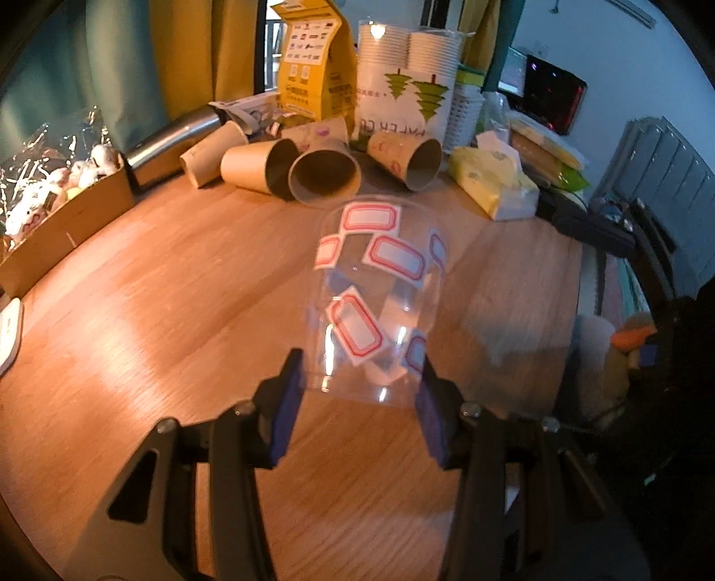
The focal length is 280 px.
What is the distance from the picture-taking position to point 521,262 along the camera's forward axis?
10.77 inches

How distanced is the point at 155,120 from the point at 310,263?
35.0 centimetres

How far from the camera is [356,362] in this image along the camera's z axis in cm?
9.5

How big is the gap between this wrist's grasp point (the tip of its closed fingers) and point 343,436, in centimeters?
6.1

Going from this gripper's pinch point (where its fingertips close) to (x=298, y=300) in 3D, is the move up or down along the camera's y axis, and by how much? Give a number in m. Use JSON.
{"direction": "up", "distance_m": 0.027}

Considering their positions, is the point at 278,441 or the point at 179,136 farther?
the point at 179,136

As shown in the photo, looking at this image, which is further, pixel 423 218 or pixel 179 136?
pixel 179 136

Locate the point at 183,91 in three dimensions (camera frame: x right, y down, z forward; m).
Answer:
(-0.263, -0.305, 0.274)

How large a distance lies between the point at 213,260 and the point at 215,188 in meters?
0.137

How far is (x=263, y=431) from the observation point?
6.9cm

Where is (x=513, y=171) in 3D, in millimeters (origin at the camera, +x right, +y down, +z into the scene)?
(206, -155, 289)

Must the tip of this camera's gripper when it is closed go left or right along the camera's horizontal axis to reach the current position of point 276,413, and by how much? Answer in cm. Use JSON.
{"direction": "left", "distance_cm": 2.4}

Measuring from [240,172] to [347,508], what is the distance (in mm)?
323

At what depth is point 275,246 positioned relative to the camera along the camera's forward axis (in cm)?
24.9

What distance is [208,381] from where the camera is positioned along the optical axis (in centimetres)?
16.2

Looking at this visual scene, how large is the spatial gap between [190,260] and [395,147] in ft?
0.868

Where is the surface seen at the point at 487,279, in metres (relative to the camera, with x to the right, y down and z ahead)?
(0.132, -0.011, 0.250)

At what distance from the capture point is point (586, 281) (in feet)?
0.927

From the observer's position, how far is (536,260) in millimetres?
279

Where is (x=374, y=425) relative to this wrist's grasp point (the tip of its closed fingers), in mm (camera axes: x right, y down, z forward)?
(13, 51, 30)

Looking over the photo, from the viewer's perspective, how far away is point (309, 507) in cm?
12.2

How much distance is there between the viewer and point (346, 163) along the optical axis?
274 millimetres

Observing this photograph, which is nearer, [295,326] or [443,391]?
[443,391]

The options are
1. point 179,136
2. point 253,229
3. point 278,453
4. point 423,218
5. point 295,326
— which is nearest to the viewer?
point 278,453

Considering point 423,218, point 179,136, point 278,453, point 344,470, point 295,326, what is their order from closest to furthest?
1. point 278,453
2. point 423,218
3. point 344,470
4. point 295,326
5. point 179,136

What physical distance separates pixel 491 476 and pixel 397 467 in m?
0.114

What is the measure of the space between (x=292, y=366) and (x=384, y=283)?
0.156 ft
